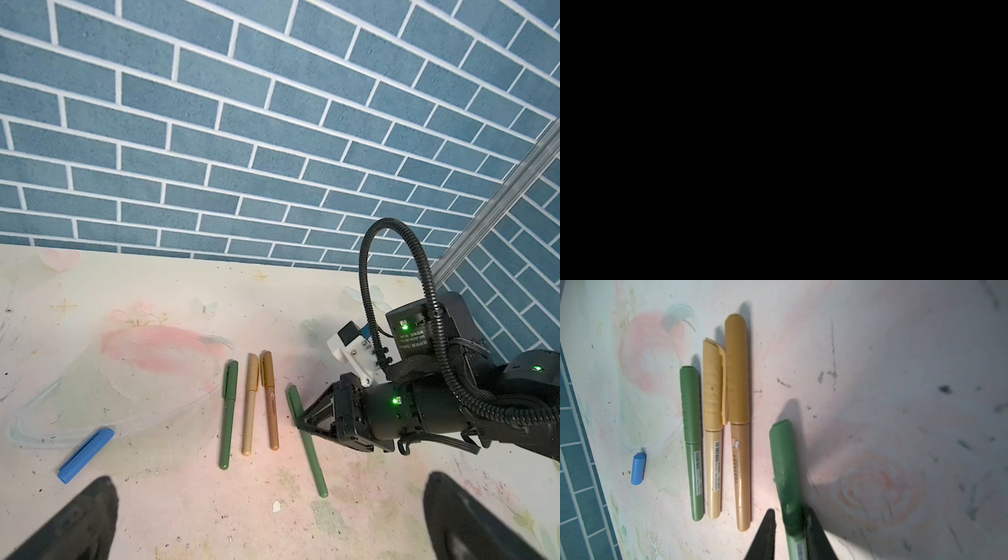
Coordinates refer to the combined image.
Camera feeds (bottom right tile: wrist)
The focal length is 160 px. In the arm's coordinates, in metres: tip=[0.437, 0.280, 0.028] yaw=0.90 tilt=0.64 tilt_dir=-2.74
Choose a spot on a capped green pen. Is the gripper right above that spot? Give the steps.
Capped green pen: at (784, 464)
Spot straight below the gripper: (786, 517)
Gap right in the image ≈ 0.000 m
Gap up in the image ≈ 0.032 m
Image right, in the arm's axes = (cos(yaw), sin(yaw)) = (cos(0.90), sin(0.90)) = (0.622, 0.783)
Image up, in the arm's axes = (-sin(yaw), cos(yaw)) = (-0.783, 0.622)
Move = gap right · image right + gap up · image up = 0.000 · (0.622, 0.783) + 0.032 · (-0.783, 0.622) = (-0.025, 0.020) m
New position = tip + move = (0.437, 0.280) + (-0.025, 0.020) = (0.412, 0.300) m
Distance to move = √((-0.025)² + 0.020²) = 0.032 m
Lined up (within 0.02 m)? 0.032 ≥ 0.02, so no
